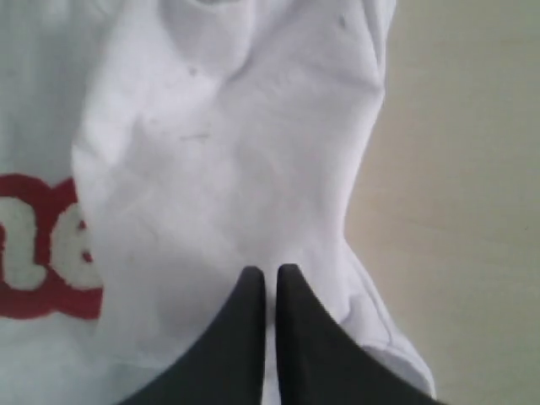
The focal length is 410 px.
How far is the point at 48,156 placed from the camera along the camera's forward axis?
7.85 inches

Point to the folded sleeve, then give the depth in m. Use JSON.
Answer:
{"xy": [229, 151], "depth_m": 0.175}

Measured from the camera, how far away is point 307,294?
0.320 ft

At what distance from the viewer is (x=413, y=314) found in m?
0.169

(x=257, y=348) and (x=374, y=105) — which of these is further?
(x=374, y=105)

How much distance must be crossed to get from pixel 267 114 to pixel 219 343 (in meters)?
0.114

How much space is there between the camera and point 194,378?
0.065 metres

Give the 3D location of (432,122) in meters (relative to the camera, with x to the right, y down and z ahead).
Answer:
(0.069, -0.026, 0.175)

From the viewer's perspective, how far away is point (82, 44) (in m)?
0.194

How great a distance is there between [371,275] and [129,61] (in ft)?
0.447

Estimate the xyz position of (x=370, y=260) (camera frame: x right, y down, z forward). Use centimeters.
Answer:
(4.3, 3.1, 17.4)

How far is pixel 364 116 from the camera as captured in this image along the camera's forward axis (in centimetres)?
16.6

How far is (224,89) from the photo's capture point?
0.180 meters

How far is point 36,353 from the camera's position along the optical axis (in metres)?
0.192

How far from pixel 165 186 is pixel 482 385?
0.147 meters

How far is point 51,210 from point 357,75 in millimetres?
150

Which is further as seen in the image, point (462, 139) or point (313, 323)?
point (462, 139)
